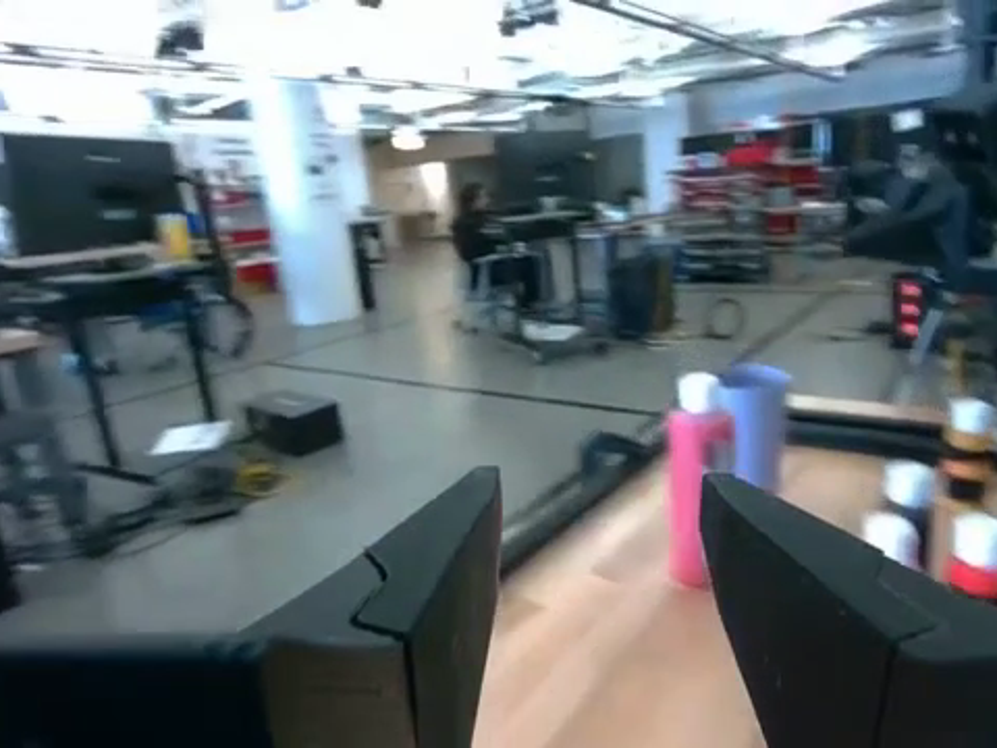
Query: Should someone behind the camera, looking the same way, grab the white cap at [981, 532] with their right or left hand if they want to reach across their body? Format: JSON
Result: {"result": "left"}
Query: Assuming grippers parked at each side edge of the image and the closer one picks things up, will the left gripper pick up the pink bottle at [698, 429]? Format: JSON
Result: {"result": "no"}
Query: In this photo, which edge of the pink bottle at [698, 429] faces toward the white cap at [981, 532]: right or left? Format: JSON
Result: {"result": "right"}
